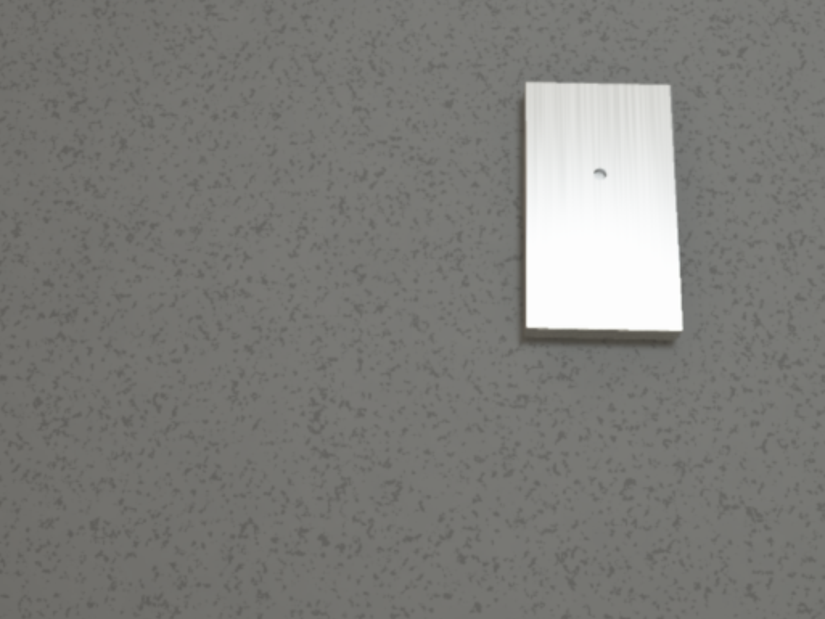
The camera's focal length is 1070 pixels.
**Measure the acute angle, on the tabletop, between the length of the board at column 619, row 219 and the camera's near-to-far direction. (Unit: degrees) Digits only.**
7

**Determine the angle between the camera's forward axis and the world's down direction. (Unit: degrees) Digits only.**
17

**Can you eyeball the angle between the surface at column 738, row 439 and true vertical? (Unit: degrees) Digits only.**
90

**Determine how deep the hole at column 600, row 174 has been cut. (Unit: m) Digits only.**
0.004

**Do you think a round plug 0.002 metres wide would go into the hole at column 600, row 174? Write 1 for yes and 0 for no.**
1

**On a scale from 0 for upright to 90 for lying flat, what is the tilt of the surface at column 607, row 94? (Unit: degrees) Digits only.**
90

